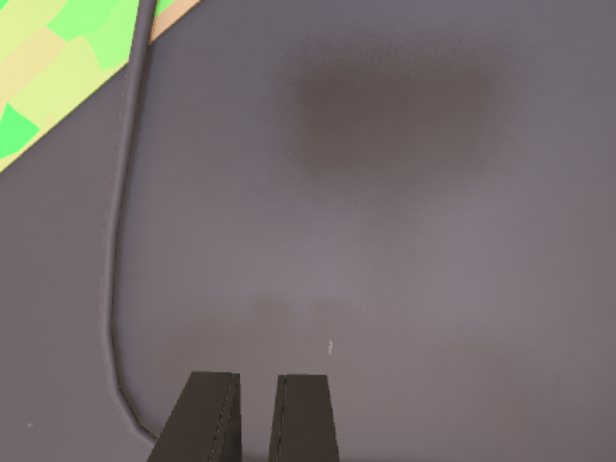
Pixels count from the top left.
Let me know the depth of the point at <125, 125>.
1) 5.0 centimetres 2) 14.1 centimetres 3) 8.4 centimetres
2
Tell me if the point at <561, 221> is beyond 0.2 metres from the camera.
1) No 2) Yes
1
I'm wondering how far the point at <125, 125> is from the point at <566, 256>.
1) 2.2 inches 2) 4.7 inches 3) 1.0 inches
2
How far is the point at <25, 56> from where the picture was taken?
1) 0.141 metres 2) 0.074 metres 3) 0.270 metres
1
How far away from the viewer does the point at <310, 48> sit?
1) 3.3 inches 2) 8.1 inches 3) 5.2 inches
3
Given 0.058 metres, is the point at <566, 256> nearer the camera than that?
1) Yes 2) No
2
